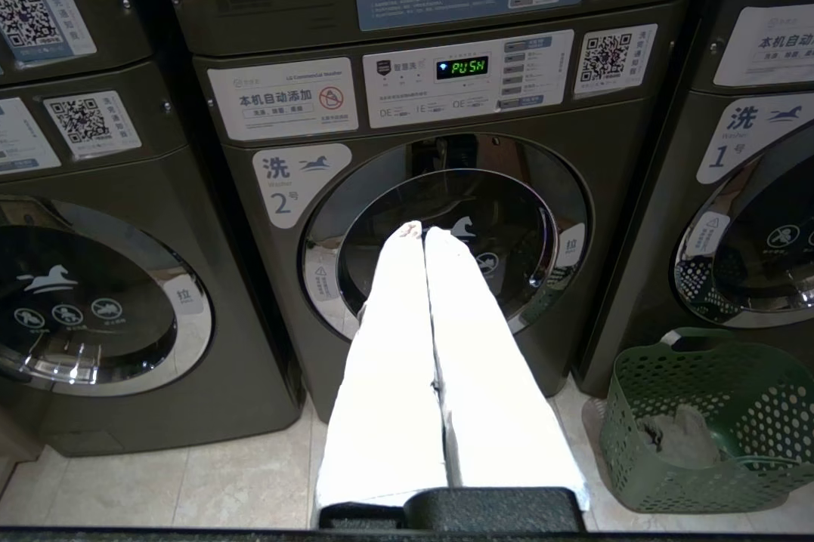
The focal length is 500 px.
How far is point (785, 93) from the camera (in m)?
0.730
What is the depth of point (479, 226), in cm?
90.8
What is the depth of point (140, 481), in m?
1.312
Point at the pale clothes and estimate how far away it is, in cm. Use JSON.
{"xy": [679, 440], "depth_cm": 114.5}
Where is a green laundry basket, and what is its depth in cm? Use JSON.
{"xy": [725, 421], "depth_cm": 123.7}
